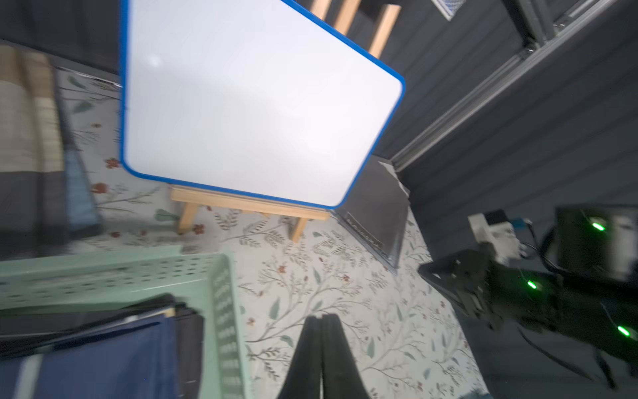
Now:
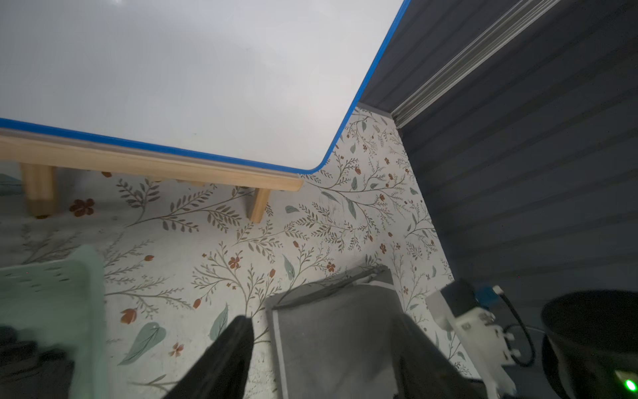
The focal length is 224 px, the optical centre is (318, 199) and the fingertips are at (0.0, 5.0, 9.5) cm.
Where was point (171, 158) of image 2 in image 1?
[259, 200]
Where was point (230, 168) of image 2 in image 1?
[288, 205]
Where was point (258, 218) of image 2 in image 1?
[296, 239]
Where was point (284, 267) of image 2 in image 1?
[313, 275]
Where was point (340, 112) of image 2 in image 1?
[354, 166]
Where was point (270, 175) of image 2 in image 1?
[310, 209]
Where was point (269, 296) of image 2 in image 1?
[304, 294]
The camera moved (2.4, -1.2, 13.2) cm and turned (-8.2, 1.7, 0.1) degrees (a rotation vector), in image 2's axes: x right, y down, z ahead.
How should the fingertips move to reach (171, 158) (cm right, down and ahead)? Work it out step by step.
In image 1: (259, 200)
Lens distortion: small
With the camera's turn undone = (259, 200) rotated by (8.2, -1.7, -0.1) degrees = (251, 168)
Parallax in x = 251 - 171 = 80 px
Pixels from centre = 251 - 318 = -67 px
Depth = (focal length · move right - pixels from centre · move ahead) / parallax = (224 · 2.4 - (-67) · 13.2) / 80 = (537.6 - (-884.4)) / 80 = 1422 / 80 = 17.8 cm
Right of the camera ≈ -11.7 cm
Down from the camera ≈ -3.0 cm
Offset = (right, down, depth) - fingertips = (-11.7, -3.0, 17.8) - (0.0, 5.0, 9.5) = (-11.7, -8.0, 8.3) cm
Between the fingers? no
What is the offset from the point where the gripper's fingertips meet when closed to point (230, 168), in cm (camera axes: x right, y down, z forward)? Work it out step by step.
In image 1: (288, 205)
Lens distortion: small
With the camera's turn undone = (288, 205) rotated by (8.2, -1.7, -0.1) degrees = (281, 173)
Parallax in x = 281 - 230 = 51 px
Pixels from centre = 281 - 318 = -37 px
Depth = (focal length · move right - pixels from centre · move ahead) / parallax = (224 · 2.4 - (-37) · 13.2) / 51 = (537.6 - (-488.4)) / 51 = 1026 / 51 = 20.1 cm
Right of the camera ≈ -7.9 cm
Down from the camera ≈ -2.6 cm
Offset = (right, down, depth) - fingertips = (-7.9, -2.6, 20.1) - (0.0, 5.0, 9.5) = (-7.9, -7.6, 10.6) cm
Between the fingers? no
